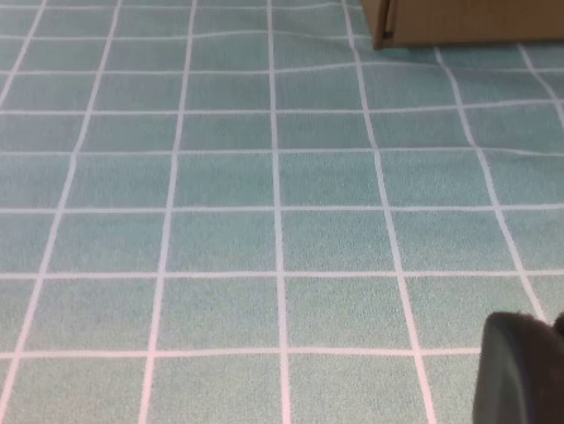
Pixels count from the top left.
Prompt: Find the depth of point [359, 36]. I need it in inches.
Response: About 17 in.

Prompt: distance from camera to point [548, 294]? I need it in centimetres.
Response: About 28 cm.

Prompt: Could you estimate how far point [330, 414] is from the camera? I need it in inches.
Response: About 10 in.

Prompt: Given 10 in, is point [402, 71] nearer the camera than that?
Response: No.

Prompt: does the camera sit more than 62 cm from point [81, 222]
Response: No.

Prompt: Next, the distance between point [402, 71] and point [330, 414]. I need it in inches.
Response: About 8 in.

